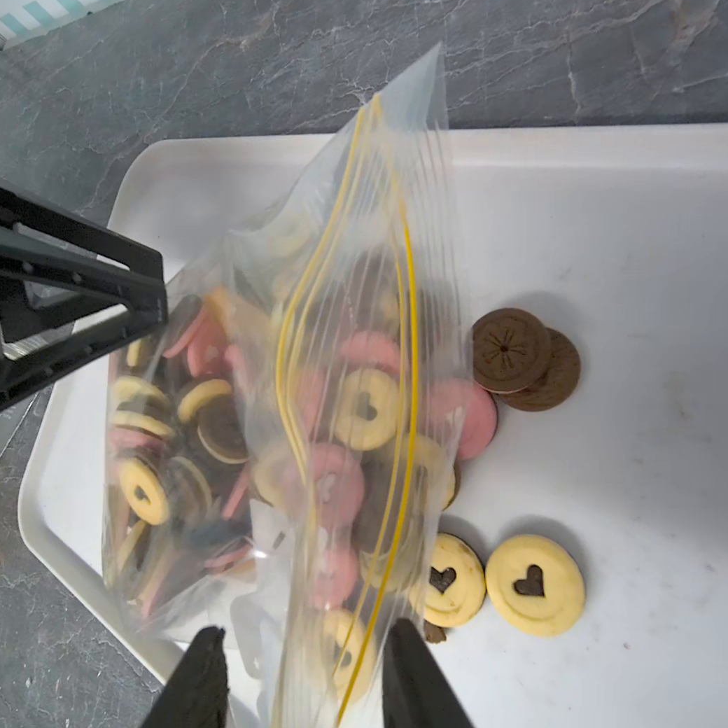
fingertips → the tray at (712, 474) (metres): 0.144
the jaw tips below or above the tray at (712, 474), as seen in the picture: below
